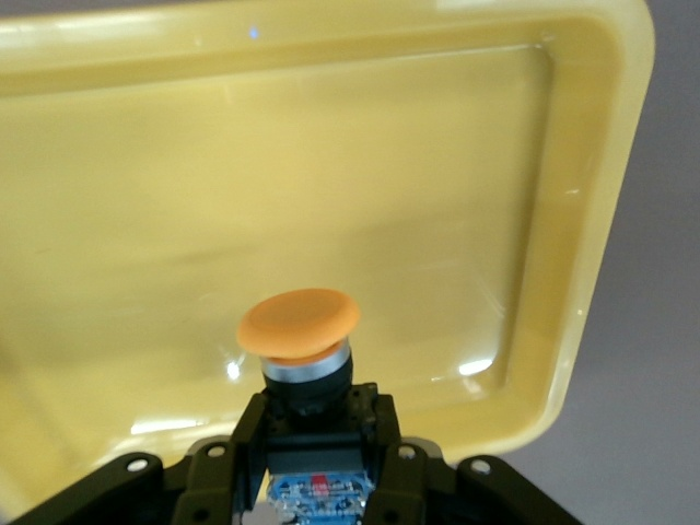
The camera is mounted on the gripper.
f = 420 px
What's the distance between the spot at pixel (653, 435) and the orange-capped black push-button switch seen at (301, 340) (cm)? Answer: 37.2 centimeters
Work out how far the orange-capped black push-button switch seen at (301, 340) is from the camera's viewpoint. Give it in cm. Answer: 12.5 centimeters
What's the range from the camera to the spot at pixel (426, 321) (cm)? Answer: 25.1 centimeters
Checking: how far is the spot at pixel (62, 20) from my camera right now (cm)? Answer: 13.6 centimeters
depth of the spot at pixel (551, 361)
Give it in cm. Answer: 25.1 centimeters
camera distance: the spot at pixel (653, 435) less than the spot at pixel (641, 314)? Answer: no
